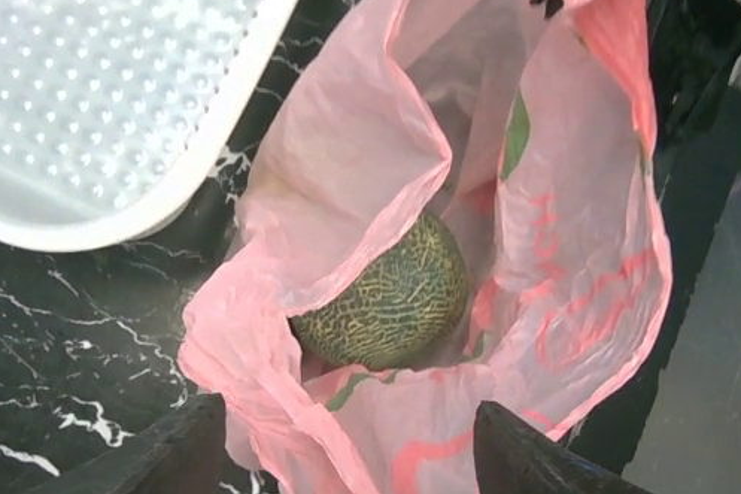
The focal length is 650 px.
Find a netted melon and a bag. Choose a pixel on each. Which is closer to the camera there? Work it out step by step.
Netted melon: at (400, 306), depth ≈ 38.2 cm
Bag: at (425, 138), depth ≈ 29.3 cm
Compare the depths: 29.3 < 38.2
Answer: bag
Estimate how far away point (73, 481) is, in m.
0.092
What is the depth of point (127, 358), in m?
0.479
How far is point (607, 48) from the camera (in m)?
0.268
